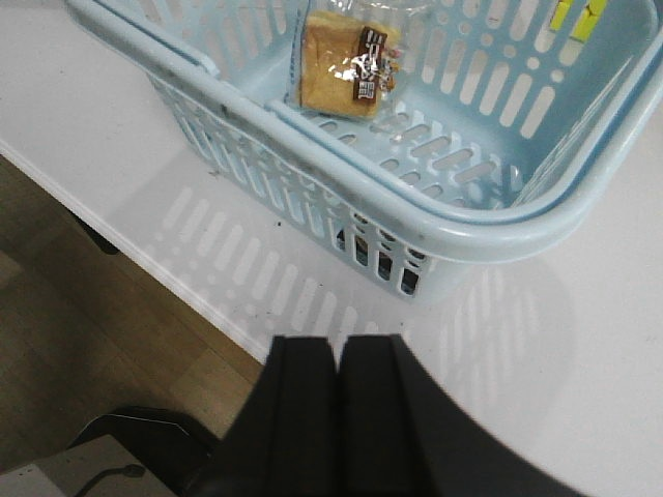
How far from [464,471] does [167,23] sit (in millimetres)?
370

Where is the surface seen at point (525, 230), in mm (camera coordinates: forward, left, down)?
(200, -77, -2)

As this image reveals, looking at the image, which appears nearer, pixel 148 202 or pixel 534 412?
pixel 534 412

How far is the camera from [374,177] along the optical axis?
213 millimetres

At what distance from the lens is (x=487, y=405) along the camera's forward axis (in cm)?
35.1

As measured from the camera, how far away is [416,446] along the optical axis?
0.075 m

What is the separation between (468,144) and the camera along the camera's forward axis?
43.7 cm

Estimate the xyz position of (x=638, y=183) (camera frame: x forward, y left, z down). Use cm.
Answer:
(42.5, -25.7, -4.4)

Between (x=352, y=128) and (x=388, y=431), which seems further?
(x=352, y=128)

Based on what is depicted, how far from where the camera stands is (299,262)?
15.67 inches

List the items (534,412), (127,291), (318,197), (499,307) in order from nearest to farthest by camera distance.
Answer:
(318,197) < (534,412) < (499,307) < (127,291)

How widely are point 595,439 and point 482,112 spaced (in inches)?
10.05

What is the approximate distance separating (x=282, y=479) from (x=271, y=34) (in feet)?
1.461

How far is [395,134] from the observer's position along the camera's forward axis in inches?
17.49

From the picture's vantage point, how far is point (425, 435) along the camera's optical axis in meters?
0.076

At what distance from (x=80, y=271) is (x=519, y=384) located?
118.6 centimetres

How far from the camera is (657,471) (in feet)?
1.082

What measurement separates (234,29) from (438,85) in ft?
0.575

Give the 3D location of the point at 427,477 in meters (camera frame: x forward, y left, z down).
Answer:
(0.068, -0.013, 0.032)

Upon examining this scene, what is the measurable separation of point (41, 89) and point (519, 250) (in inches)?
18.15

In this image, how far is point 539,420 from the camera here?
1.134 ft

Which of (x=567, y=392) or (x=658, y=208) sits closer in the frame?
(x=567, y=392)

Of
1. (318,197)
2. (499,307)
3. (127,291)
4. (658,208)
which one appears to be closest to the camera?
(318,197)
